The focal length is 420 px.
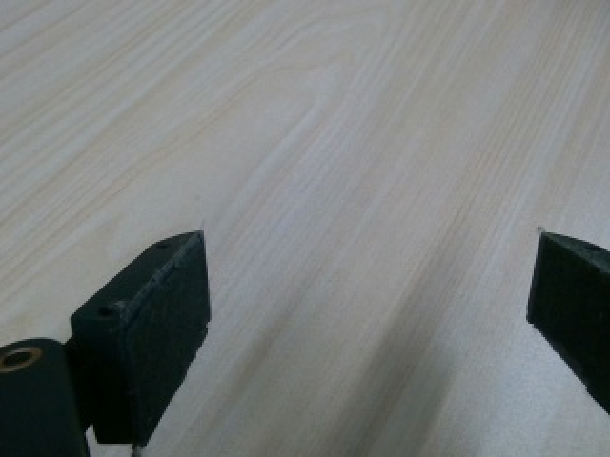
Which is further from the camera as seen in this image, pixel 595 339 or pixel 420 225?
pixel 420 225

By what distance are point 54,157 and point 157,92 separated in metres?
0.046

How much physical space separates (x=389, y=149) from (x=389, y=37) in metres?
0.064

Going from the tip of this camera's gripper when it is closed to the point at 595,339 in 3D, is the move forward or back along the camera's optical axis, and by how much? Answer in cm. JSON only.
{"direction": "back", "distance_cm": 3.9}

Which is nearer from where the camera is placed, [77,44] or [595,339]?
[595,339]

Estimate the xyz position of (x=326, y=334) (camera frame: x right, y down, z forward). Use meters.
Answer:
(0.007, 0.033, 0.128)

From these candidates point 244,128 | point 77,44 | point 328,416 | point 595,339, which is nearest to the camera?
point 595,339

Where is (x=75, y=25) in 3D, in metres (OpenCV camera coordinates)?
(-0.103, -0.091, 0.192)

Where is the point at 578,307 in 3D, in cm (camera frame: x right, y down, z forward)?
(5.4, 1.6, 7.8)

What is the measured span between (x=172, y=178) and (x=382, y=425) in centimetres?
11.0

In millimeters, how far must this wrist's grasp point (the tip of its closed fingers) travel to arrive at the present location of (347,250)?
28

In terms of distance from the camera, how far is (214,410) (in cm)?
12.0

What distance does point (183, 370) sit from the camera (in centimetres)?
8.5

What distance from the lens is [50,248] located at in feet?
0.472

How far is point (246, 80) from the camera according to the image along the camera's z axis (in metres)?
0.175

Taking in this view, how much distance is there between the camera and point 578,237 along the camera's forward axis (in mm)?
140

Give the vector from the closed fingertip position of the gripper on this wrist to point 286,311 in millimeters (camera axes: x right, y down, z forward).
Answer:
(-23, 19, 19)

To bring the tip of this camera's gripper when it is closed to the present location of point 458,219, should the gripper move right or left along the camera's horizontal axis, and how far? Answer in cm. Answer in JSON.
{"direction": "right", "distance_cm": 3.7}

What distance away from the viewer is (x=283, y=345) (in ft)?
0.418

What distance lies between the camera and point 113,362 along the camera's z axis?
6.6 cm

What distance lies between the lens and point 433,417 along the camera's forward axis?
4.61 inches

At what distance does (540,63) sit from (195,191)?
15.9 cm

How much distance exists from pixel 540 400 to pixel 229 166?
129mm

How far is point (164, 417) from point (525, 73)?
19.2cm

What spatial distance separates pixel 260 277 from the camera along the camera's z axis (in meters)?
0.137

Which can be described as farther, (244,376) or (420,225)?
(420,225)

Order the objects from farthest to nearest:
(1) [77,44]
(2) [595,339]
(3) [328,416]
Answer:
(1) [77,44]
(3) [328,416]
(2) [595,339]
